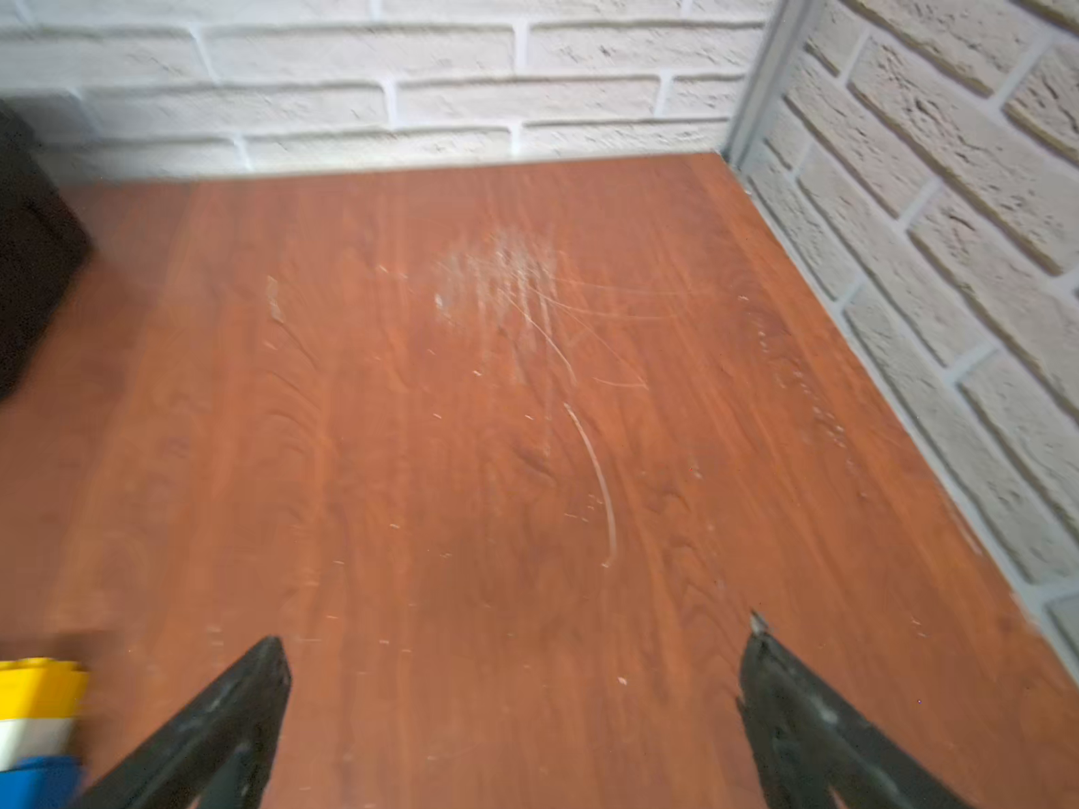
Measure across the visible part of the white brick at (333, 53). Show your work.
Actual size: about 28.9 cm
Edges: (209, 57), (512, 48)
Apparent size = sqrt((512 - 209)^2 + (57 - 48)^2) = 303 px
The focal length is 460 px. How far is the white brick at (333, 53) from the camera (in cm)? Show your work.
Depth = focal length * actual size / apparent size = 460 * 28.9 / 303 = 43.9 cm
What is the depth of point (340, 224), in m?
0.471
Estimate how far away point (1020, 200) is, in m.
0.307
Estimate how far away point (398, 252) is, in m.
0.450
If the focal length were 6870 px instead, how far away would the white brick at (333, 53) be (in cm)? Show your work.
Depth = focal length * actual size / apparent size = 6870 * 28.9 / 303 = 655.3 cm
